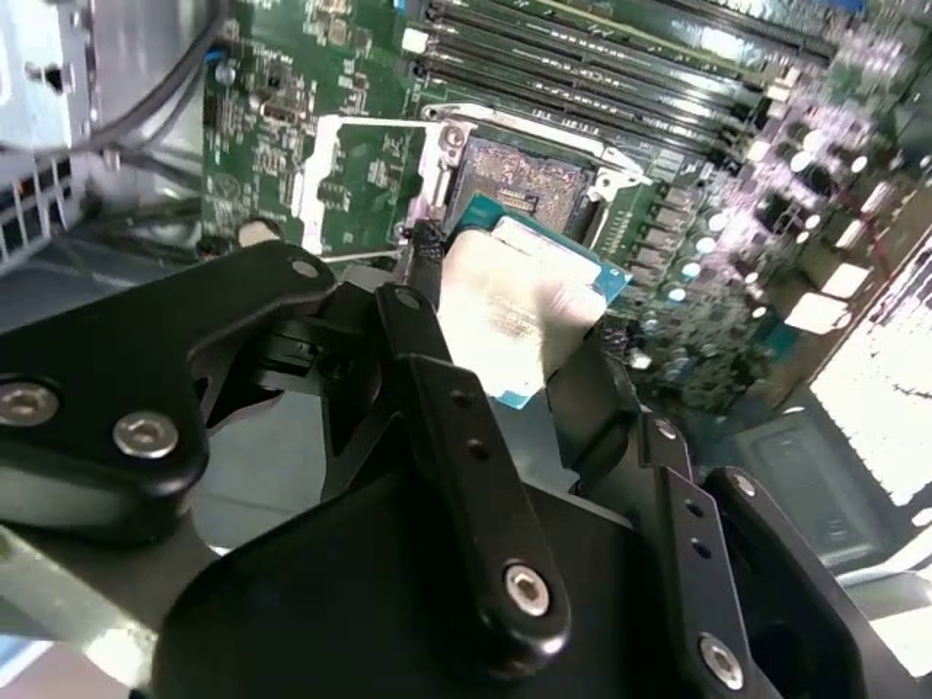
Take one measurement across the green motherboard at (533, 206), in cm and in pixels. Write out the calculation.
True size ≈ 31.6 cm
Endpoints: (204, 206), (900, 206)
Apparent size = 900 - 204 = 696 px
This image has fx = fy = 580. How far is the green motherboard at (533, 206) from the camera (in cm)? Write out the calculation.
Distance = focal length · true size / apparent size = 580 · 31.6 / 696 = 26.3 cm
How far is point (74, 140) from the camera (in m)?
0.179
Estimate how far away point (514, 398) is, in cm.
16.7
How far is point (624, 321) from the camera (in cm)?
30.4
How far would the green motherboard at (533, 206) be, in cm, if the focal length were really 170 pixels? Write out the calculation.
Distance = focal length · true size / apparent size = 170 · 31.6 / 696 = 7.7 cm
